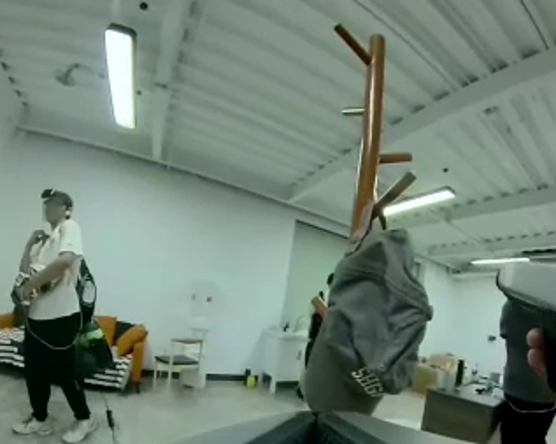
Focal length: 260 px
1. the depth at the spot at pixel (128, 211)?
The depth is 4446 millimeters.
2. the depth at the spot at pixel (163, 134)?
The depth is 4094 millimeters.
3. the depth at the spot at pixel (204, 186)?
The depth is 5060 millimeters.
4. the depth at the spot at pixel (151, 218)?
The depth is 4579 millimeters.
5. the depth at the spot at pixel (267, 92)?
The depth is 3146 millimeters.
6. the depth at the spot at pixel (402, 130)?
The depth is 2909 millimeters.
